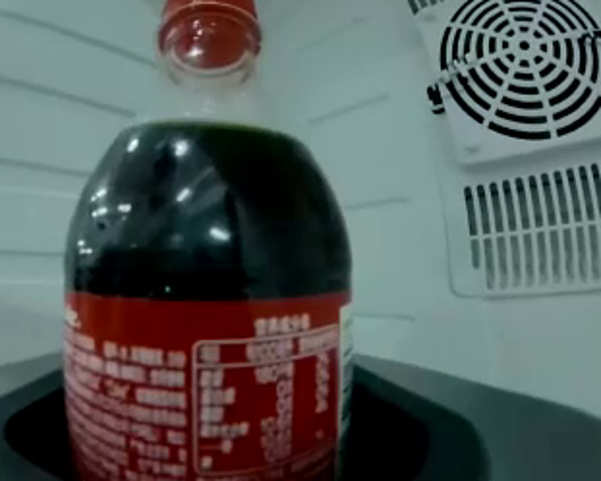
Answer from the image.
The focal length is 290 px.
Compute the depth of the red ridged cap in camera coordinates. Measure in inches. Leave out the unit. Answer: 2.9
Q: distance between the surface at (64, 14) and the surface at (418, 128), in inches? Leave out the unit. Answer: 8.1
